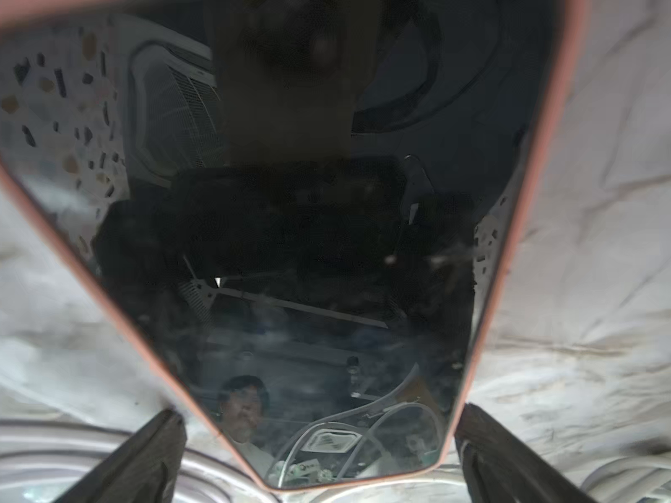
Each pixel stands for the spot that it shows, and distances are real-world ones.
As the crow flies, the spot at pixel (615, 326) to the spot at pixel (591, 307) is 16 mm.
From the viewpoint of this photo, the spot at pixel (615, 326) is 89 mm away.
Along the camera's viewing axis, the spot at pixel (492, 470) is 75 mm out.
The depth at the spot at pixel (591, 307) is 83 mm.
Looking through the camera, the spot at pixel (628, 449) is about 158 mm away.
The direct distance between the spot at pixel (628, 449) and the spot at pixel (257, 462) works out to 197 mm.
The distance separating the spot at pixel (494, 423) and the spot at pixel (492, 470) is roughly 11 mm.
